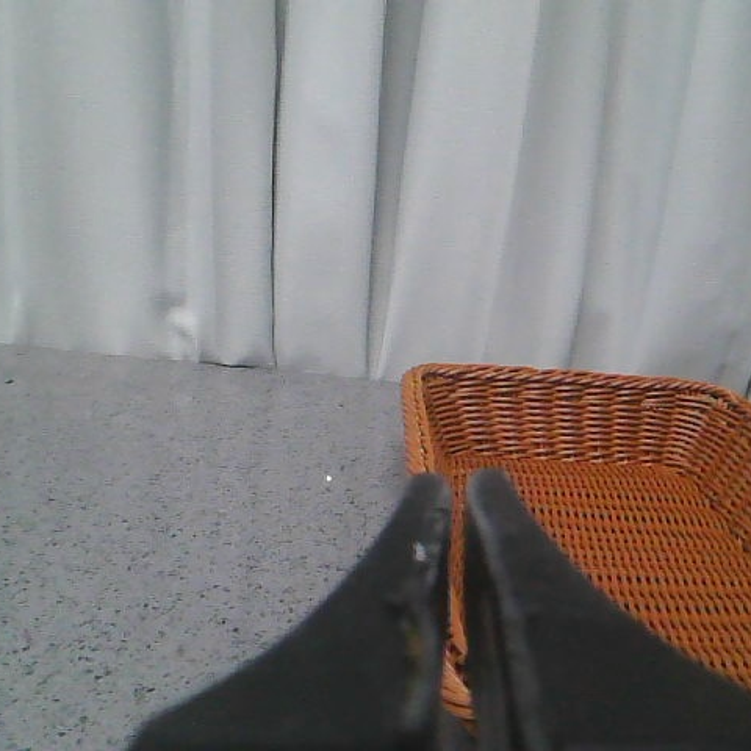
Relative to the gripper, the brown wicker basket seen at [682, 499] is on the right.
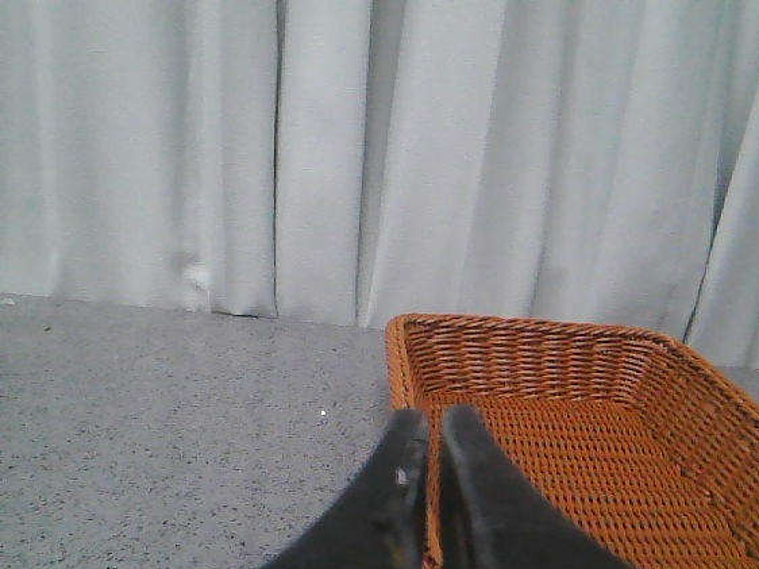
Relative to the gripper, the brown wicker basket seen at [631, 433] is on the right.
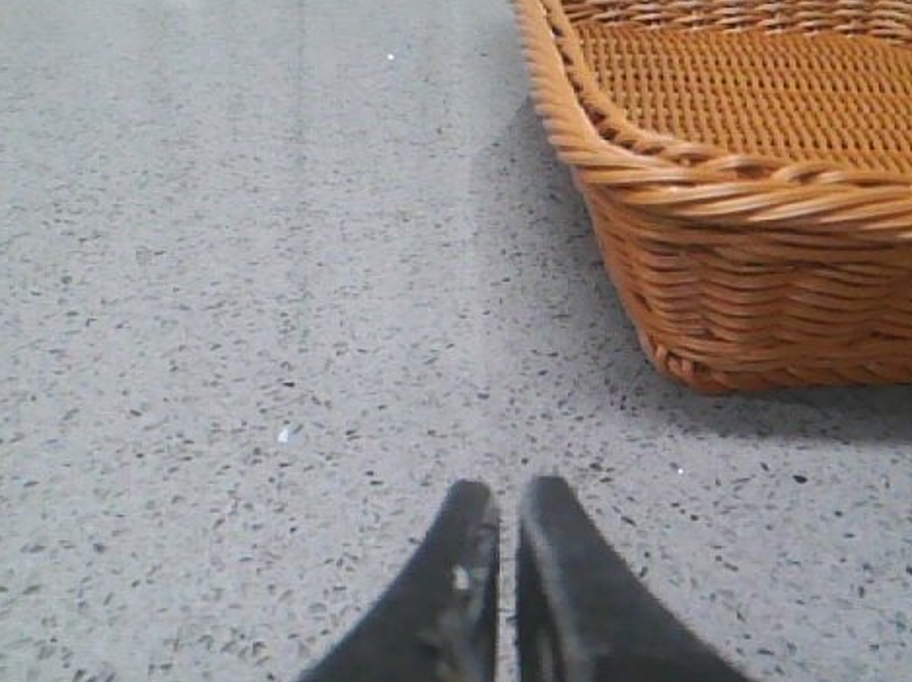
Relative to the gripper, the brown wicker basket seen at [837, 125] is on the right.
